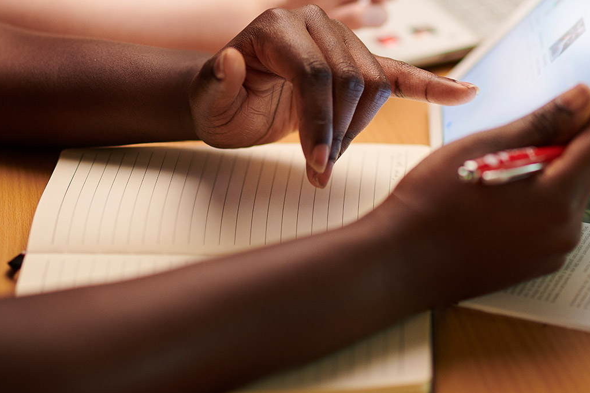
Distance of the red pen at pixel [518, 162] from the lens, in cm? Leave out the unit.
50.1
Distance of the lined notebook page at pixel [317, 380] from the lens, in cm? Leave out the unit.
48.4
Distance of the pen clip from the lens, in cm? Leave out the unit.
49.7
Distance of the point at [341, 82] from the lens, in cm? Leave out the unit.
53.4
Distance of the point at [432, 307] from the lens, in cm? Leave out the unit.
51.4
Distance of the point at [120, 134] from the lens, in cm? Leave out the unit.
62.9
